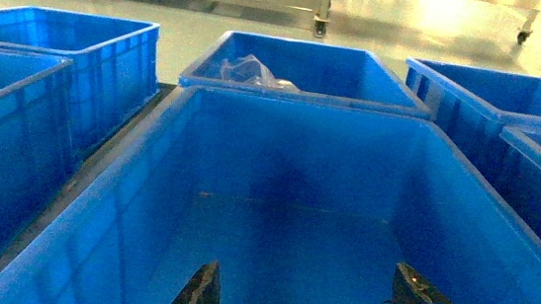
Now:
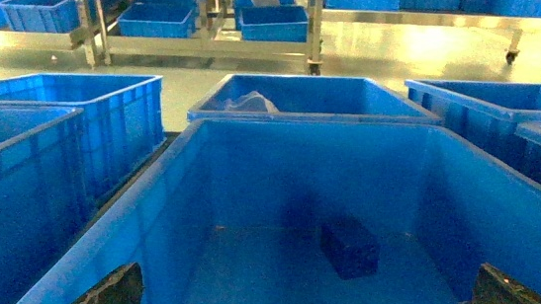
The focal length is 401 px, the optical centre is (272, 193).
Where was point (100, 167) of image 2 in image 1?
[88, 118]
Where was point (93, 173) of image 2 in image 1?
[81, 124]
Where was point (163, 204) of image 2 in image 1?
[145, 180]
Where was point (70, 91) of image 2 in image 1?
[62, 29]
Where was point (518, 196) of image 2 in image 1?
[486, 210]
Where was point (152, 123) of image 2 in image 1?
[146, 74]
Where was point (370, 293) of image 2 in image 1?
[338, 277]
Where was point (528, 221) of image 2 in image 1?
[490, 235]
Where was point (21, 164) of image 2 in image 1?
[6, 117]
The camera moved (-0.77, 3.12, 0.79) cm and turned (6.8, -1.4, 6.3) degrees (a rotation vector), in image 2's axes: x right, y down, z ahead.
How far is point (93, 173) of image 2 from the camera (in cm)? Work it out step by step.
Same point in image 1: (81, 124)
Lens distortion: small
With the camera's turn undone = (81, 124) rotated by (-6.8, 1.4, -6.3) degrees = (91, 193)
Disparity in y = 193 − 173 = 20 px
Pixels from centre = 193 − 193 = 0 px
Depth = (focal length × move down − pixels from centre × move ahead) ÷ disparity = (401 × 3.12 − 0 × 0.79) ÷ 20 = (1251.12 − 0) ÷ 20 = 1251.12 ÷ 20 = 62.6 cm
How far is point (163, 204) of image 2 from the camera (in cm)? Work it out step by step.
Same point in image 1: (145, 180)
Lens distortion: small
With the camera's turn undone = (145, 180) rotated by (-6.8, 1.4, -6.3) degrees = (157, 241)
Disparity in y = 241 − 204 = 37 px
Pixels from centre = 241 − 193 = 48 px
Depth = (focal length × move down − pixels from centre × move ahead) ÷ disparity = (401 × 3.12 − 48 × 0.79) ÷ 37 = (1251.12 − 37.92) ÷ 37 = 1213.2 ÷ 37 = 32.8 cm
